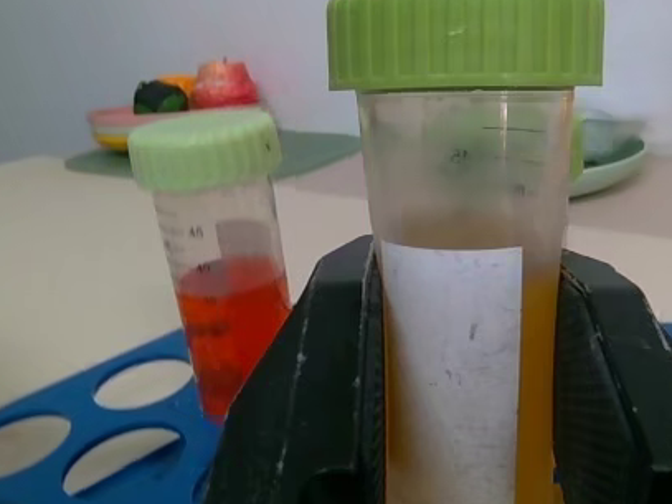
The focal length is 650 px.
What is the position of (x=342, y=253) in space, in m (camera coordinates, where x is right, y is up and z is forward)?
(0.001, 0.000, 0.091)

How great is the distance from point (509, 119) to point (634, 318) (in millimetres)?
27

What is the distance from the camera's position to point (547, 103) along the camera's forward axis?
72 millimetres

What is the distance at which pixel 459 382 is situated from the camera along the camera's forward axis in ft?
0.256

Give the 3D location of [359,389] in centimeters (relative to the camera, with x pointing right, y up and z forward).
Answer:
(0.2, -1.3, 6.4)

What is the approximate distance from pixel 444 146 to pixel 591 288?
2.6cm

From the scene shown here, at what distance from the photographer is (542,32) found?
0.225 feet

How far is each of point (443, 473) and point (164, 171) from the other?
3.68 inches

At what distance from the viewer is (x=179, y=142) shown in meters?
0.144

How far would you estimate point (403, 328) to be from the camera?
81 millimetres

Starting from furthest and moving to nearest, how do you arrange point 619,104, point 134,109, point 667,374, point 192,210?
1. point 134,109
2. point 619,104
3. point 192,210
4. point 667,374

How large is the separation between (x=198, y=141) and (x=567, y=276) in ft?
0.294

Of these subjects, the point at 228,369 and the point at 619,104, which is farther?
the point at 619,104

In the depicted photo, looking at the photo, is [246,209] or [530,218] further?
[246,209]

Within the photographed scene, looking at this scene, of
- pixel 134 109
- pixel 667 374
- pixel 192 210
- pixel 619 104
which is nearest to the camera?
pixel 667 374

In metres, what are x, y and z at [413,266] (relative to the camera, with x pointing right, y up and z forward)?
(0.009, -0.002, 0.078)

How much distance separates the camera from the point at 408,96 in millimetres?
73

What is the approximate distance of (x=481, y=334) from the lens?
0.250 ft

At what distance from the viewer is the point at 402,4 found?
0.228 ft

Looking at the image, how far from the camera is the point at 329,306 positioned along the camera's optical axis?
0.077 m

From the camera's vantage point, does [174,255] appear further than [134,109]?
No

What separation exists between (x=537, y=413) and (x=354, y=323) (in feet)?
0.090
